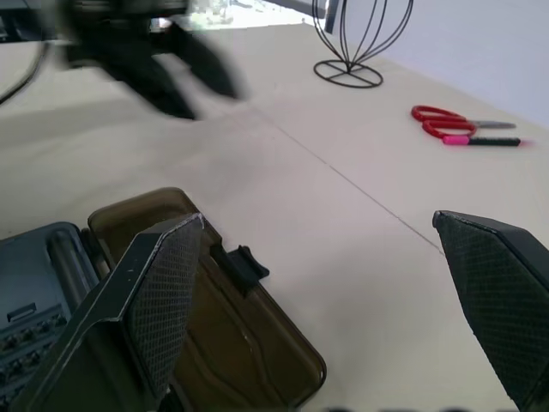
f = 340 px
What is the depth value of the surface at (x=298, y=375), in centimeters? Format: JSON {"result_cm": 20.4}
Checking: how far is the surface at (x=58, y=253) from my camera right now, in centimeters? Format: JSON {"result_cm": 23.8}
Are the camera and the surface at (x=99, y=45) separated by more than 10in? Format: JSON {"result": false}
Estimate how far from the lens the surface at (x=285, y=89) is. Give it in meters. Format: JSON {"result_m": 0.552}
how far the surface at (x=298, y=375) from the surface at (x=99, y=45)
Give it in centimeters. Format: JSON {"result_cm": 23.5}
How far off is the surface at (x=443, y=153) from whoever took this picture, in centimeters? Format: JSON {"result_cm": 44.6}
